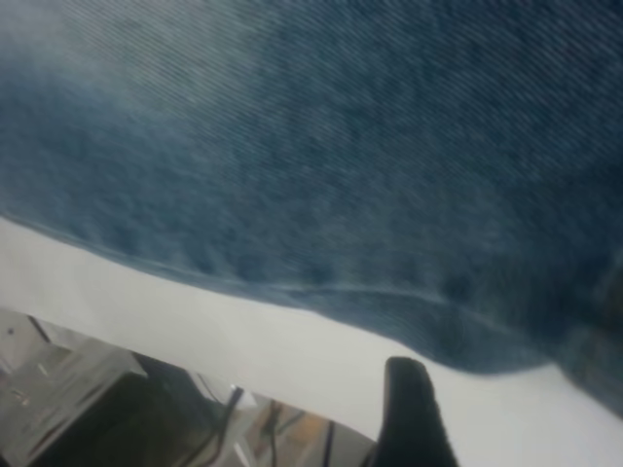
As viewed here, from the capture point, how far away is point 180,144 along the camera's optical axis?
13.8cm

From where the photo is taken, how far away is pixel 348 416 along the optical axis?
187 millimetres

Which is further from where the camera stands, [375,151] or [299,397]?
[299,397]

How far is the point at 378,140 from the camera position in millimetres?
111

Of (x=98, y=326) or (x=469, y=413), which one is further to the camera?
(x=98, y=326)

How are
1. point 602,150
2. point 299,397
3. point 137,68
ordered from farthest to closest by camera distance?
point 299,397
point 137,68
point 602,150

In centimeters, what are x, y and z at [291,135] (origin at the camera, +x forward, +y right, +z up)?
(12.0, -0.3, 2.1)

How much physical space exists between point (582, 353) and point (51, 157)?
0.146m

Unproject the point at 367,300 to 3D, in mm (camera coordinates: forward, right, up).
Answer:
(141, 15, -15)

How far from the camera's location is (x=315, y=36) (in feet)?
0.339

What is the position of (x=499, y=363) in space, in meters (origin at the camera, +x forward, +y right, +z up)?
(0.131, 0.043, -0.028)

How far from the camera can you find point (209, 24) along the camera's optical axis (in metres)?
0.113

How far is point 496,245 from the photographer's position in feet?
0.373

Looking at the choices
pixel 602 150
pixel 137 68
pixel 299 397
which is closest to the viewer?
pixel 602 150

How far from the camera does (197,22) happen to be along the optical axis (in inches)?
4.49

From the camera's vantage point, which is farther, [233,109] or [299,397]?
[299,397]

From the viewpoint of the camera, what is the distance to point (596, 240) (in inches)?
3.99

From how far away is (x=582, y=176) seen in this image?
3.76 inches

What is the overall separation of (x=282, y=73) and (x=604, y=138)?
5.6 cm

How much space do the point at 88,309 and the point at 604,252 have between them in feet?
0.677

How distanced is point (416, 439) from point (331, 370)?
0.282ft

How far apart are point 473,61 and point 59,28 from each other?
0.094m

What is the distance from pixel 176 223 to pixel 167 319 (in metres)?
0.068
